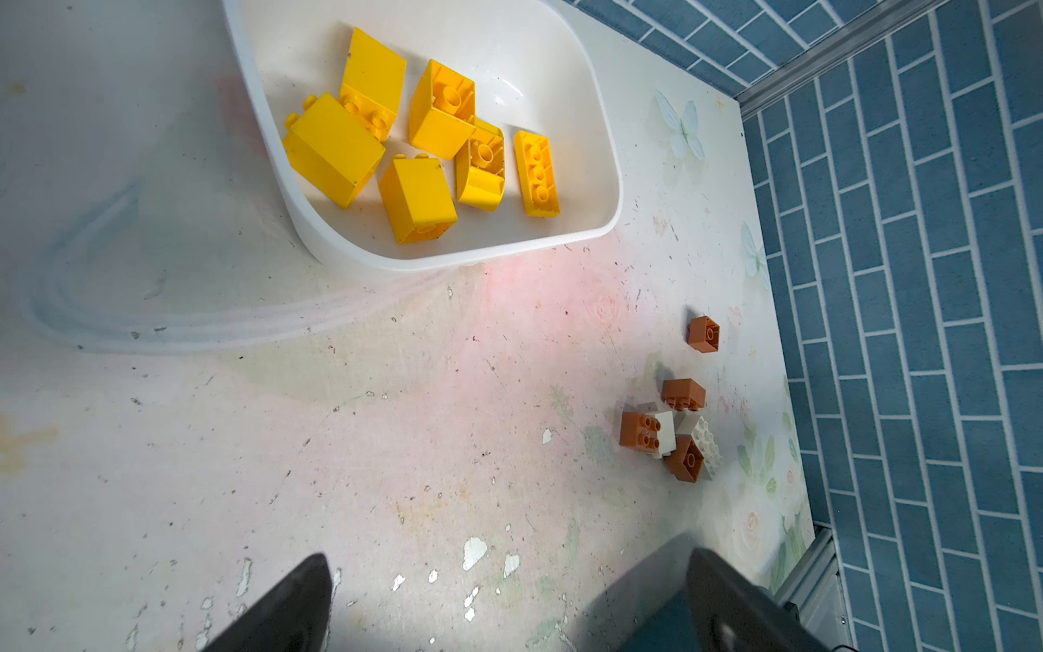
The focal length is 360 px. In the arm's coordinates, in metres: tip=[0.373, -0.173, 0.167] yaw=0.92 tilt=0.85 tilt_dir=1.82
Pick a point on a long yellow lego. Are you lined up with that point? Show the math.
Long yellow lego: at (334, 152)
Spot straight below the gripper: (352, 486)
Gap right in the image ≈ -0.029 m
Gap up in the image ≈ 0.172 m
Image right, in the arm's axes = (cos(yaw), sin(yaw)) = (cos(0.92), sin(0.92)) = (0.606, 0.796)
Image up, in the arm's axes = (-sin(yaw), cos(yaw)) = (-0.796, 0.606)
Move = gap right · image right + gap up · image up = -0.029 · (0.606, 0.796) + 0.172 · (-0.796, 0.606) = (-0.154, 0.081) m
Target = tip + move = (0.373, -0.173) + (-0.154, 0.081) = (0.219, -0.092) m
Distance to move = √((-0.154)² + 0.081²) = 0.174 m
Lined up (within 0.02 m)? 0.174 ≥ 0.02, so no
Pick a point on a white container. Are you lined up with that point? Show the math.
White container: at (508, 44)
Spot straight below the gripper: (352, 486)
Gap right in the image ≈ 0.084 m
Gap up in the image ≈ 0.302 m
Image right, in the arm's axes = (cos(yaw), sin(yaw)) = (cos(0.92), sin(0.92)) = (0.606, 0.796)
Image up, in the arm's axes = (-sin(yaw), cos(yaw)) = (-0.796, 0.606)
Move = gap right · image right + gap up · image up = 0.084 · (0.606, 0.796) + 0.302 · (-0.796, 0.606) = (-0.189, 0.250) m
Target = tip + move = (0.373, -0.173) + (-0.189, 0.250) = (0.184, 0.077) m
Distance to move = √((-0.189)² + 0.250²) = 0.313 m
Lined up (within 0.02 m)? 0.313 ≥ 0.02, so no
